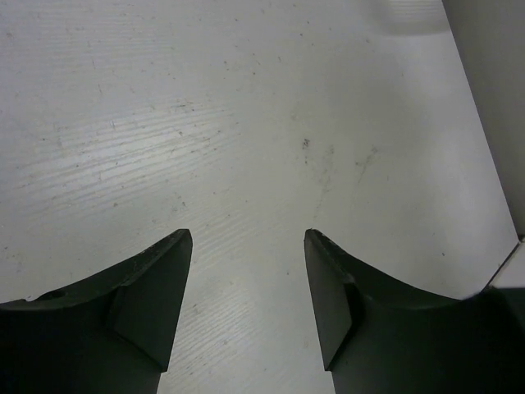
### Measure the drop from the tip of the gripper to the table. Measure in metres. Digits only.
0.083

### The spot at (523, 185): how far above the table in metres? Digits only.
0.016

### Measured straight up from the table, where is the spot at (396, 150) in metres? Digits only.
0.000

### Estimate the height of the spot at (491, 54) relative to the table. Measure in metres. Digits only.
0.024

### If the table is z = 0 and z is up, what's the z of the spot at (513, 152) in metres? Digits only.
0.016

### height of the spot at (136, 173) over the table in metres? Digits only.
0.000

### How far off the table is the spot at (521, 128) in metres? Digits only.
0.035

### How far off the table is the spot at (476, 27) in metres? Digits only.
0.016

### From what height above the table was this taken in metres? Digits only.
0.212

